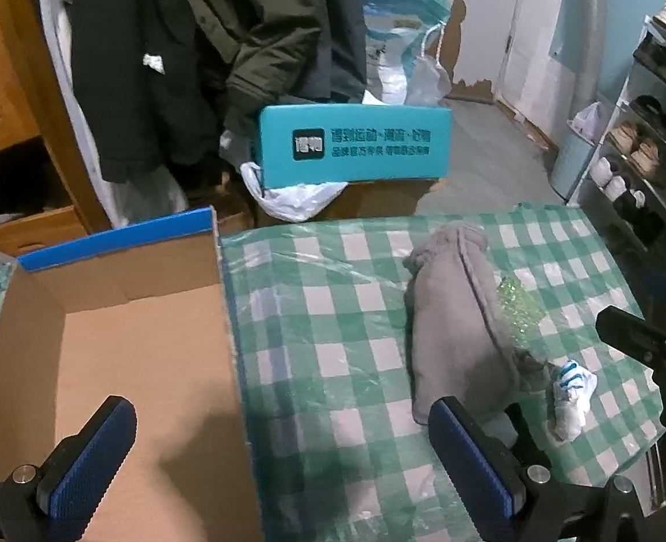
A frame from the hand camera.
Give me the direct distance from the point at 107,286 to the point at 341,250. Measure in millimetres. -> about 273 mm
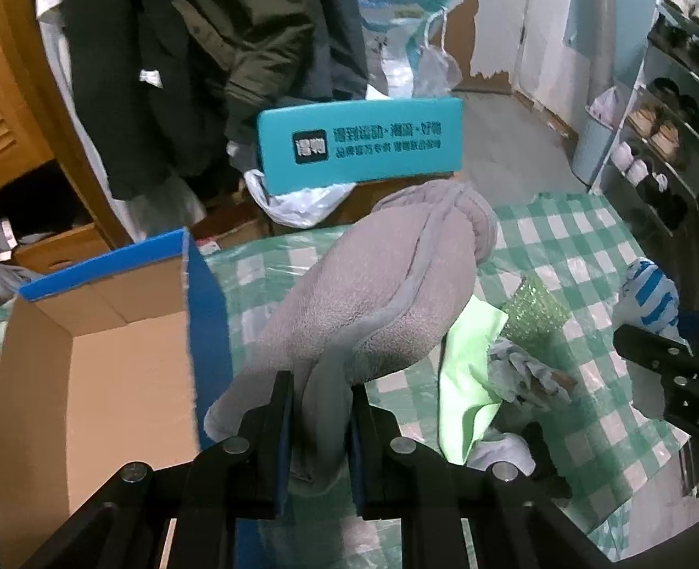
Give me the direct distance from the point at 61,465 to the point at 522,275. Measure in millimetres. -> about 578 mm
